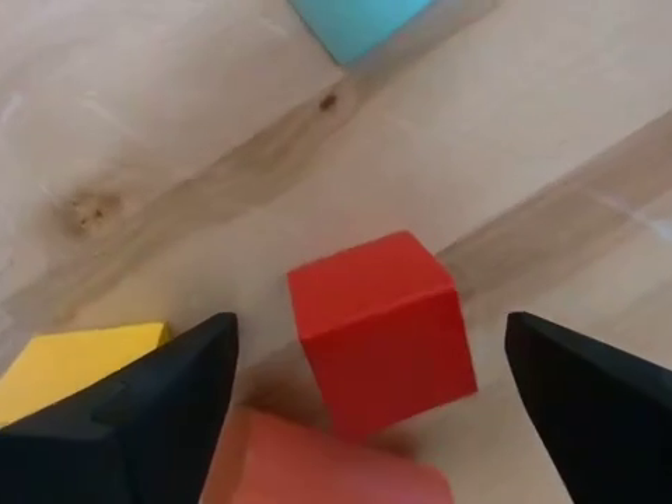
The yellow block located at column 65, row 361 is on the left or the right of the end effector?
Left
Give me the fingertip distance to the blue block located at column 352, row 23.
68 mm
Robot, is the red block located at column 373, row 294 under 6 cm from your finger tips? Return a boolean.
True
